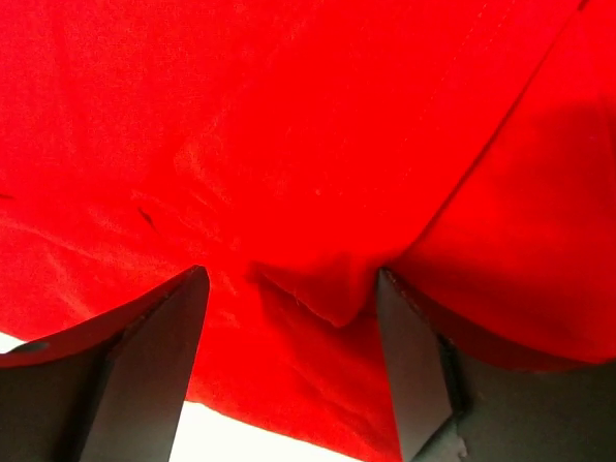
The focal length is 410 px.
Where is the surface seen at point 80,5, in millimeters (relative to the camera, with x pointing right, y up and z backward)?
(-103, 102, -182)

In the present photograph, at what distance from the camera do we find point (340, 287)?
6.04 inches

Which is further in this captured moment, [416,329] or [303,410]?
[303,410]

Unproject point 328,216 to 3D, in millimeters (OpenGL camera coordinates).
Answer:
(7, 5, -150)

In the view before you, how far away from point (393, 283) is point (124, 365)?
0.257 ft

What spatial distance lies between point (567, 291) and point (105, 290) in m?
0.21

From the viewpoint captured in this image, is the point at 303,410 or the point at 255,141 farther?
the point at 303,410

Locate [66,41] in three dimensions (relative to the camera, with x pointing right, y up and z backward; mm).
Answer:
(-115, 90, -192)

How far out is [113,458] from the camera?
80 millimetres

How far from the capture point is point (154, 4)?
0.16 meters

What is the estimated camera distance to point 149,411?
0.312 ft

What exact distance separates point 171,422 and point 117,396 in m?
0.04

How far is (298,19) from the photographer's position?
0.450 feet

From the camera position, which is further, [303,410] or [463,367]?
[303,410]

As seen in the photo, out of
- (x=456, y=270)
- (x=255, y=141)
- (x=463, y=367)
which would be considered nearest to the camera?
(x=463, y=367)

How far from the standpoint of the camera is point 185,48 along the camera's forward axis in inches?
6.34

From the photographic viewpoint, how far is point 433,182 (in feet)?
0.42

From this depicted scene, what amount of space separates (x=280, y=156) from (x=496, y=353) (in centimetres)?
10.6

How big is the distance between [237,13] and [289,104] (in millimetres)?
39

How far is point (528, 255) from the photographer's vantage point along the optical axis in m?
0.12

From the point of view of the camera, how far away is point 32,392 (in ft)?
0.18

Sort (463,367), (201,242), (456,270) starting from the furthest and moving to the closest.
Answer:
(201,242)
(456,270)
(463,367)

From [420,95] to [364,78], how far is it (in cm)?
1.9
